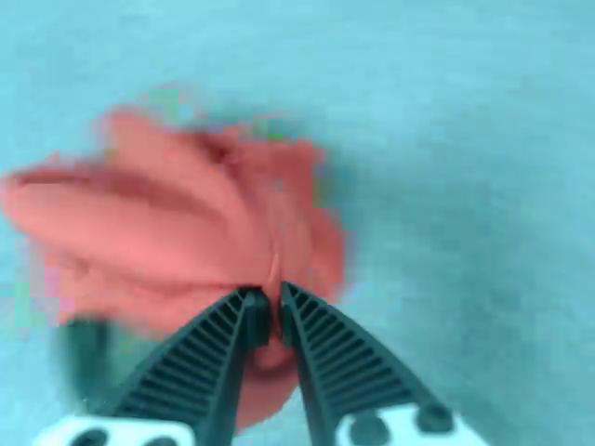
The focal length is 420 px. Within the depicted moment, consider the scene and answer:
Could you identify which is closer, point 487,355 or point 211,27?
point 487,355

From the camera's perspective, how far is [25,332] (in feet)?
0.995

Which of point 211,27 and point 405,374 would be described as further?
point 211,27

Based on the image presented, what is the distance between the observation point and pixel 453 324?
299 millimetres

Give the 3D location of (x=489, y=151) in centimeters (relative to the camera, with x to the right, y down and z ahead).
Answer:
(14.6, -5.4, 31.7)

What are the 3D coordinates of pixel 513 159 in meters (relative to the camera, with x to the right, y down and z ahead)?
(0.164, -0.049, 0.316)

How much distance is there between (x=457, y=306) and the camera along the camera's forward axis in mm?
301

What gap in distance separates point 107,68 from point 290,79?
14.5 centimetres

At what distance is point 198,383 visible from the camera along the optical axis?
0.088m

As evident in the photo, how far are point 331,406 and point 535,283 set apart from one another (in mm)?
276

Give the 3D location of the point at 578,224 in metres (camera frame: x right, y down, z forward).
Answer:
(0.207, 0.000, 0.308)

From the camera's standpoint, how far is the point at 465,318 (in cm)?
30.0

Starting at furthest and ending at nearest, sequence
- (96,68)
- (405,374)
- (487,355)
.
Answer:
1. (96,68)
2. (487,355)
3. (405,374)

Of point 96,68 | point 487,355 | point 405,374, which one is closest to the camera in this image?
point 405,374

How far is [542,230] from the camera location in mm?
308

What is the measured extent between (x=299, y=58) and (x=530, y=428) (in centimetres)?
31.6

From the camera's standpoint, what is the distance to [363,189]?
12.41 inches

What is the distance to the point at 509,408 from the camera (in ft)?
0.949

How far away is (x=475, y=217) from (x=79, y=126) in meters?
0.308

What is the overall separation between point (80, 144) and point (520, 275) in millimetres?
341

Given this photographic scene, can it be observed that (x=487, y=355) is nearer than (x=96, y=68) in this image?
Yes

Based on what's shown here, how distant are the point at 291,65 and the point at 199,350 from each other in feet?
0.910

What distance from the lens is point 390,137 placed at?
1.051 feet
